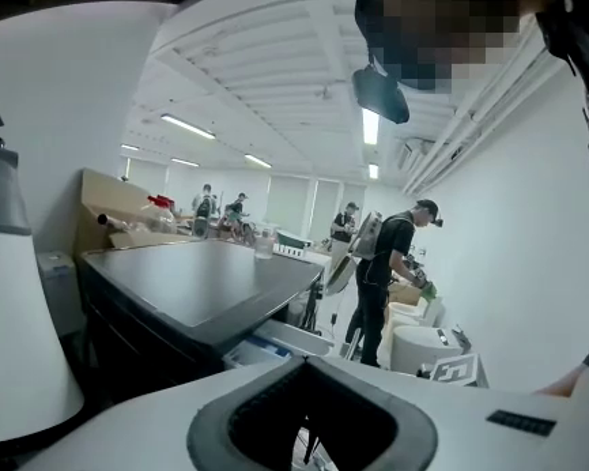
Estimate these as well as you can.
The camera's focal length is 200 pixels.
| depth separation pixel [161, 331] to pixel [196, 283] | 0.5 feet |
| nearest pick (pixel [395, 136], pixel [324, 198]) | Pixel [395, 136] |
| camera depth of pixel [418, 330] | 5.7 feet |
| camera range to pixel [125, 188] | 4.0 feet |
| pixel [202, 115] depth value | 11.1 feet |
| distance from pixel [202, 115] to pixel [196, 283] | 13.3 feet |
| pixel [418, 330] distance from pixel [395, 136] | 9.7 feet |
